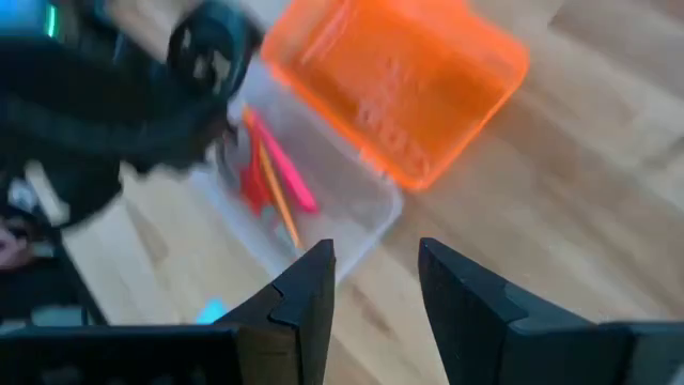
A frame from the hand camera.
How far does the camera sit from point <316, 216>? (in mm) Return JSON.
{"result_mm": 329}
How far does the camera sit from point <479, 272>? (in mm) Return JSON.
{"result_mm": 79}
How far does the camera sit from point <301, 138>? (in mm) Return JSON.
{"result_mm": 341}
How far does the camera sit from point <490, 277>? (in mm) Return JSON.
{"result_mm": 76}
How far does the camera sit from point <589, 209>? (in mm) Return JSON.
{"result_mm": 254}
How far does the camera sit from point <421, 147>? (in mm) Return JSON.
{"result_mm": 300}
